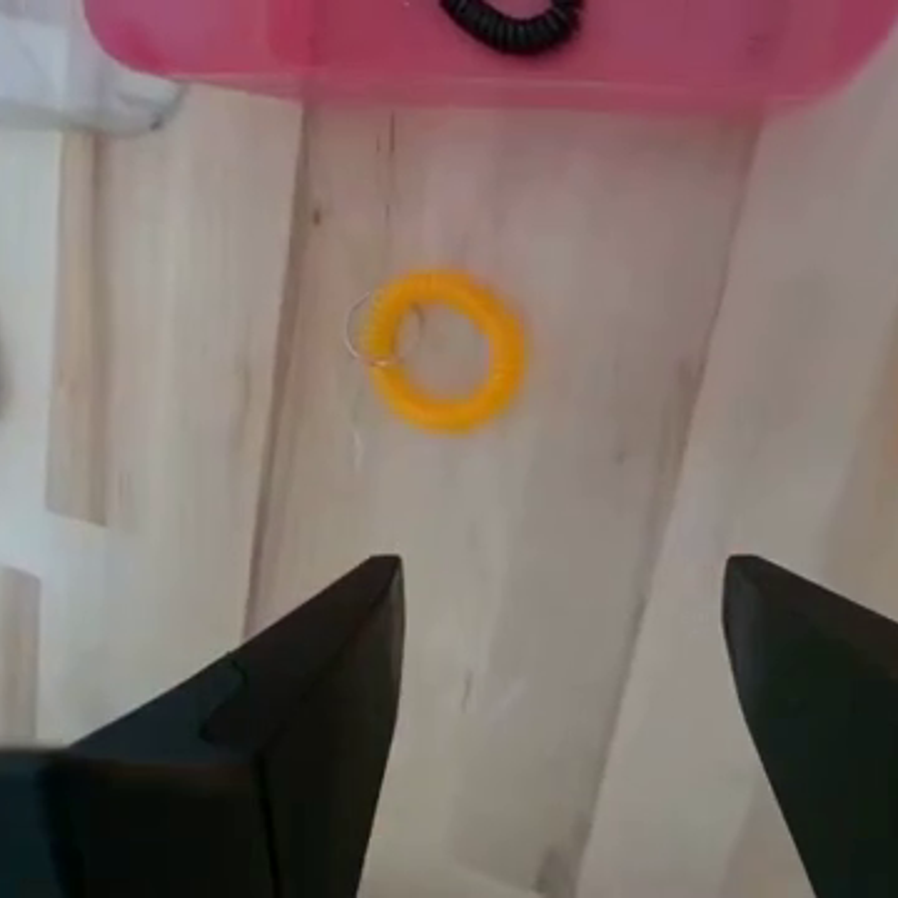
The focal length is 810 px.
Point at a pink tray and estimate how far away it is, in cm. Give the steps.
Pixel: (664, 53)
Endpoints: (113, 56), (869, 56)
Size in the image = 869 − 113 = 756 px
Physical size ≈ 19.2 cm
Distance = focal length × physical size / size in the image = 810 × 19.2 / 756 = 20.6 cm
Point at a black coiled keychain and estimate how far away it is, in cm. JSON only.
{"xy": [530, 46], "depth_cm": 22.8}
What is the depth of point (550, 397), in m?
0.25
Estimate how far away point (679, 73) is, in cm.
22.6
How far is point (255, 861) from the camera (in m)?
0.06
